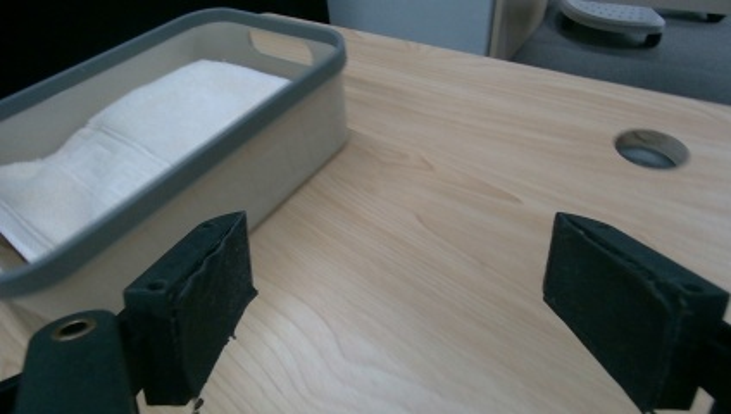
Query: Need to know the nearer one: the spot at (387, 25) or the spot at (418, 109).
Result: The spot at (418, 109) is nearer.
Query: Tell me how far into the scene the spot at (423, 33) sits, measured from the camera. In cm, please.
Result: 143.5 cm or so.
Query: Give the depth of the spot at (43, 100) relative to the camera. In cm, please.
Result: Close to 28.9 cm.
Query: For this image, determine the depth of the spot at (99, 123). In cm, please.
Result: It's roughly 30.1 cm from the lens.
